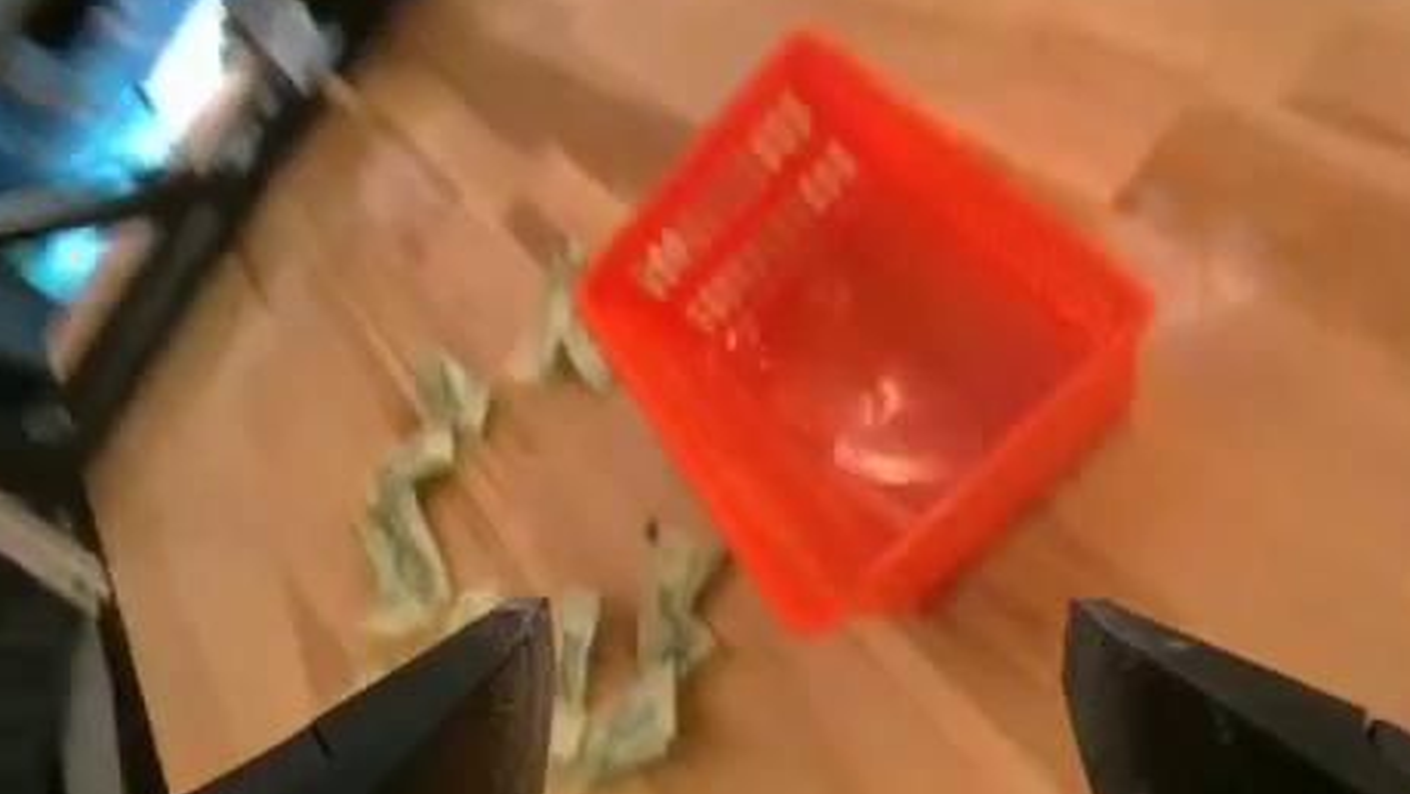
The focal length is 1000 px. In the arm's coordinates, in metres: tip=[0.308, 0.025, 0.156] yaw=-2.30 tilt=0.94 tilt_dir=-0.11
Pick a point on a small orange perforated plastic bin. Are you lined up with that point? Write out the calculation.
Small orange perforated plastic bin: at (866, 324)
Where the gripper would land if lowered straight down: (1206, 738)
Offset right in the image ~ -0.080 m
Offset up in the image ~ 0.132 m
Image right, in the arm's axes = (cos(yaw), sin(yaw)) = (cos(-2.30), sin(-2.30)) = (-0.666, -0.746)
Image up, in the arm's axes = (-sin(yaw), cos(yaw)) = (0.746, -0.666)
Move = offset right * image right + offset up * image up = -0.080 * (-0.666, -0.746) + 0.132 * (0.746, -0.666) = (0.152, -0.028) m
New position = tip + move = (0.308, 0.025) + (0.152, -0.028) = (0.460, -0.003) m
Distance to move = sqrt(0.152**2 + (-0.028)**2) = 0.155 m
Lined up (within 0.02 m)? 0.155 >= 0.02, so no
